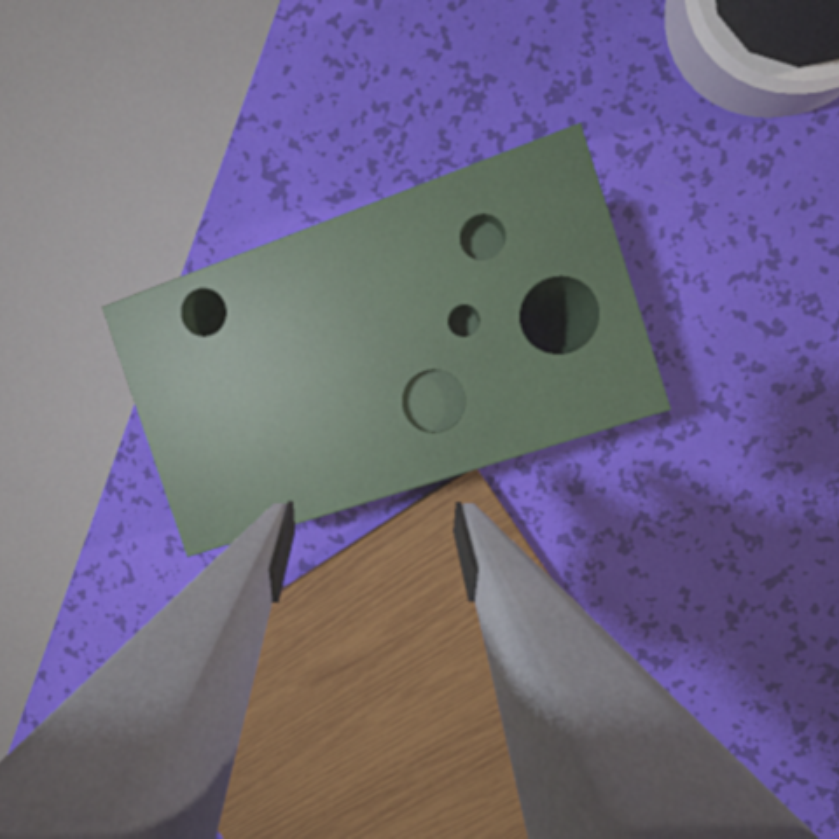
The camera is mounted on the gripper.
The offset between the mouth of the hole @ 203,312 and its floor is 19 mm.
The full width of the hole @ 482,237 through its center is 14 mm.
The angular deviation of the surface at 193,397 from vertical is 90 degrees.
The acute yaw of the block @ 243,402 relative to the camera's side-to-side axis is 18 degrees.
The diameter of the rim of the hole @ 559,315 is 24 mm.
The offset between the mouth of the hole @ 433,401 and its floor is 4 mm.
